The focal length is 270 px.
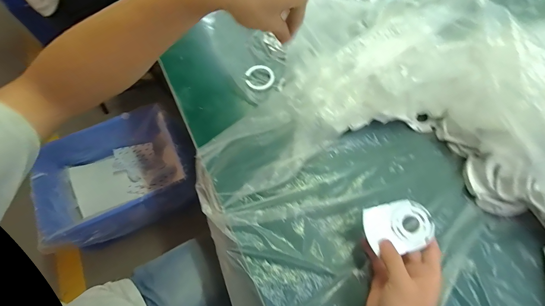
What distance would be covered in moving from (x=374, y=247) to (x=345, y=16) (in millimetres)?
434

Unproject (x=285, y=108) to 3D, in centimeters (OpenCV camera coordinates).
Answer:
(2.0, -6.7, 41.1)

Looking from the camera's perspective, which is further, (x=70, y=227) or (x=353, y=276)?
(x=70, y=227)

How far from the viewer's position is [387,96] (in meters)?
0.382

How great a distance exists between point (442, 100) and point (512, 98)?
0.079 meters

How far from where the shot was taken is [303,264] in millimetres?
346

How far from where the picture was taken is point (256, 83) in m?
0.490

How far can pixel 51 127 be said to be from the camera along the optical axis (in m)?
0.299

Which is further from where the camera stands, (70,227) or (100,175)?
(100,175)

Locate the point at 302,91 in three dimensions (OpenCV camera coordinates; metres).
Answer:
(0.044, -0.091, 0.400)

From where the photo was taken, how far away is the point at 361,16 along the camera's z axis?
527mm

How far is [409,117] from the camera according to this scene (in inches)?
16.96

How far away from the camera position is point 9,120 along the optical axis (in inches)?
9.65

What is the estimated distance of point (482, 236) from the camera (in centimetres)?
37.3

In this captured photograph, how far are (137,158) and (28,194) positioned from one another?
0.457m

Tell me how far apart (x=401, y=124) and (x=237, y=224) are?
0.307 m

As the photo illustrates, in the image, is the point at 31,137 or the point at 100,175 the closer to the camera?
the point at 31,137

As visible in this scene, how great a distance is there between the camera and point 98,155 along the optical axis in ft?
4.257

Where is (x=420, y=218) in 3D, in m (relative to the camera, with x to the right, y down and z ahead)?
(0.182, 0.080, 0.333)

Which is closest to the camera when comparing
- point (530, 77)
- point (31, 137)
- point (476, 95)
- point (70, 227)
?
point (31, 137)

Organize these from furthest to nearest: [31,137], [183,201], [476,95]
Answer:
[183,201], [476,95], [31,137]

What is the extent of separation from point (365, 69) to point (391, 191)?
17.8 cm

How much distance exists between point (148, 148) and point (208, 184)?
1.069m
